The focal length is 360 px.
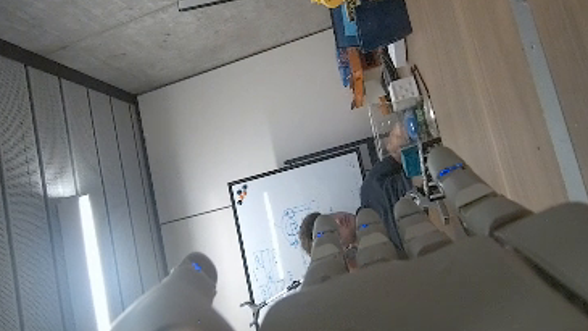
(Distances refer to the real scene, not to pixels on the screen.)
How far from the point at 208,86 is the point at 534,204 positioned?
2394 mm

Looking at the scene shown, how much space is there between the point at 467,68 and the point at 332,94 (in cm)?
204.6

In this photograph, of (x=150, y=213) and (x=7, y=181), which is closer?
(x=7, y=181)

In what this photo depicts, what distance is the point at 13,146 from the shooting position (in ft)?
5.023

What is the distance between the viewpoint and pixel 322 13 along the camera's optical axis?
7.084 feet

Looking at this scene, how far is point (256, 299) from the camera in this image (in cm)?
202.2

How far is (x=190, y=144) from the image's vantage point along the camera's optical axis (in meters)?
2.455

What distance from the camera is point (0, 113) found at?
1509mm

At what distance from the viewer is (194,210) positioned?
7.893ft

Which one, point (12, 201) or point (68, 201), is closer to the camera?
point (12, 201)

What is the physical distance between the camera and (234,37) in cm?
216.1

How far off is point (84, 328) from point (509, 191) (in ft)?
6.216

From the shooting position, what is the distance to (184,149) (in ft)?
8.070

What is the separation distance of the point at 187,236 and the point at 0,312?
114.9 cm

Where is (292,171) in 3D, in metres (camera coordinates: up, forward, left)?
(-0.035, 2.027, 0.013)

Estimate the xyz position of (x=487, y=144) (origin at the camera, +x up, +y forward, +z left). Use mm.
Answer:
(17, 330, -174)

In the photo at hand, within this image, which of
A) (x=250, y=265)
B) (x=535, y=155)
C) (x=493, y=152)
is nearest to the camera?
(x=535, y=155)

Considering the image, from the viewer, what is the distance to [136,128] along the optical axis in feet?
8.047

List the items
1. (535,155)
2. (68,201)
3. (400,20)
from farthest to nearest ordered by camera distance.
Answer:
(68,201) → (400,20) → (535,155)

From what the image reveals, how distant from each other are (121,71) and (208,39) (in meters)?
0.577

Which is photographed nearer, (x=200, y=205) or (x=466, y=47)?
(x=466, y=47)

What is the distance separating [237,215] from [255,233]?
0.473 ft

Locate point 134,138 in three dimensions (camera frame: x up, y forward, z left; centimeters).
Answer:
(17.1, 239.7, 109.1)
